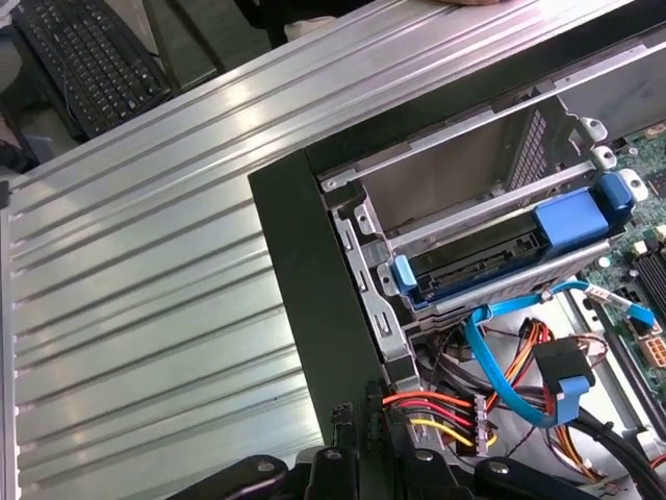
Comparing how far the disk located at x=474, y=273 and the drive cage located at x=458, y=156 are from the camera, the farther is the drive cage.
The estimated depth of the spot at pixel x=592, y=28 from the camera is twenty centimetres.
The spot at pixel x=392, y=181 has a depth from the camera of twenty-eight centimetres.
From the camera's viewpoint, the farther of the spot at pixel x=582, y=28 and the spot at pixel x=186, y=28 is the spot at pixel x=186, y=28.
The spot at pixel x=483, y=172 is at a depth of thirty-three centimetres.
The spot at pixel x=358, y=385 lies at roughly nineteen centimetres from the camera.
